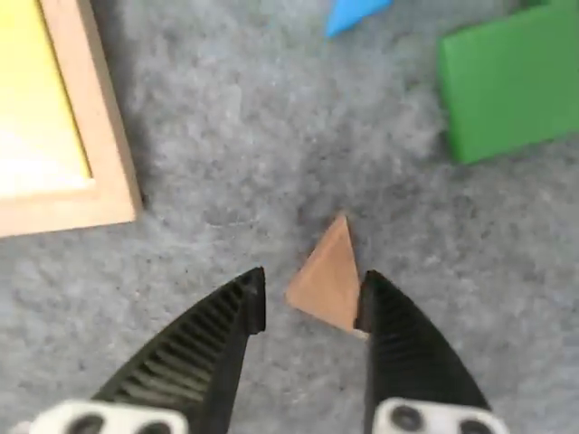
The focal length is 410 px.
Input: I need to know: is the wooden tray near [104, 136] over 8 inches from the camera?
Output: no
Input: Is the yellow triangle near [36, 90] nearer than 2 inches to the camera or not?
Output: no
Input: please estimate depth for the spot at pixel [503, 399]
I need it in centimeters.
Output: Roughly 16.3 centimeters from the viewpoint.
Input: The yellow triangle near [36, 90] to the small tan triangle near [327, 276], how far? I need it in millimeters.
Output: 99 millimeters or so.
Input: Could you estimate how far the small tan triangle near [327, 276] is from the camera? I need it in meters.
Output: That's 0.133 meters.
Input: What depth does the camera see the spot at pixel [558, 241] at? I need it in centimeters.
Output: 13.8 centimeters from the camera.
